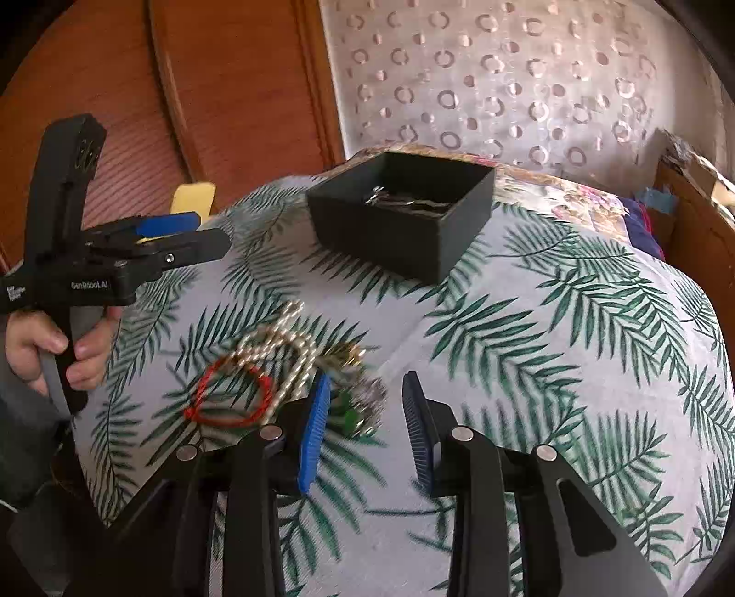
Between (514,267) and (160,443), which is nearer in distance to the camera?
(160,443)

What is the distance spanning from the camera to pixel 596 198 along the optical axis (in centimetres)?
86.0

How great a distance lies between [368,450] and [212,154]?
1014 millimetres

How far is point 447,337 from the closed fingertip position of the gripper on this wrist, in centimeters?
6.7

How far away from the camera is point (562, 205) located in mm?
836

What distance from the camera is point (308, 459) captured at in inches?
2.77

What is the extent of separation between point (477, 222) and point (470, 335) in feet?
0.357

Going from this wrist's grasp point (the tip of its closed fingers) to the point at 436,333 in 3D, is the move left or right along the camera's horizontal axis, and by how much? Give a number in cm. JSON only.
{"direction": "right", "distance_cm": 4.3}

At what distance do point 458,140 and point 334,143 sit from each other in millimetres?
976

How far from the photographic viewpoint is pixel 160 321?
8.85 inches

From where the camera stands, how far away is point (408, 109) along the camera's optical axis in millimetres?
1696

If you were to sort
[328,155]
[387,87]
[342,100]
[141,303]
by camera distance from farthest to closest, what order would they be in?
[342,100], [387,87], [328,155], [141,303]

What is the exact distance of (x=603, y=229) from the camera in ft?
2.321

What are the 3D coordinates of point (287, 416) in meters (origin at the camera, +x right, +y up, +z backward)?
(-0.025, -0.034, -0.084)

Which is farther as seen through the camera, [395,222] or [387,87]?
[387,87]

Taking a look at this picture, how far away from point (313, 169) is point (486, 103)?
1286 millimetres

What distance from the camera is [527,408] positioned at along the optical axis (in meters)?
0.129

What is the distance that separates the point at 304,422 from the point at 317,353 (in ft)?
0.315

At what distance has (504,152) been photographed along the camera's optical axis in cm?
159.6

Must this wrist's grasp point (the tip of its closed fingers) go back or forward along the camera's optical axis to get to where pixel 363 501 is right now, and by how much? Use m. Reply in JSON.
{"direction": "back", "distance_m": 0.018}

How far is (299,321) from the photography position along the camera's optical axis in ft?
0.651

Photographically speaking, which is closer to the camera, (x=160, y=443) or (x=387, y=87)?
(x=160, y=443)

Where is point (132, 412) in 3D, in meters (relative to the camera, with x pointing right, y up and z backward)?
(-0.184, -0.081, -0.155)

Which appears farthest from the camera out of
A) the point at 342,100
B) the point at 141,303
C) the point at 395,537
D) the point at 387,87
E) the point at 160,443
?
the point at 342,100

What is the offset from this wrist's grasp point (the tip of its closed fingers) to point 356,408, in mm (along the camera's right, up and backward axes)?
(-6, -16, -13)

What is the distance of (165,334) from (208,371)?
0.274 ft

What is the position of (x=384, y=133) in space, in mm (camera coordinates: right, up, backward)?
(140, 1384, -1919)
